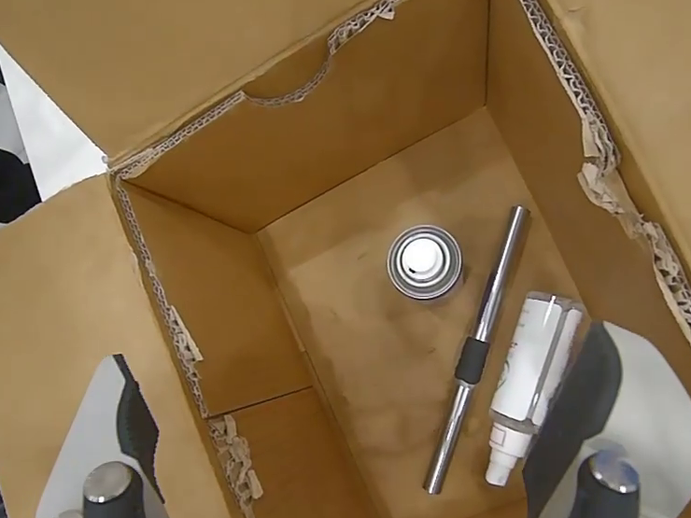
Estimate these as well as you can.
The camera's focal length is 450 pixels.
Q: Width across the upright small can seen at (425, 264), please. Roughly is fine.
A: 0.04 m
Q: The box seen at (674, 97) or the white spray bottle seen at (535, 377), which one's closer?
A: The box
Q: Is it the upright small can seen at (425, 264) or the metal rod seen at (478, 349) that's farther from the camera?
A: The metal rod
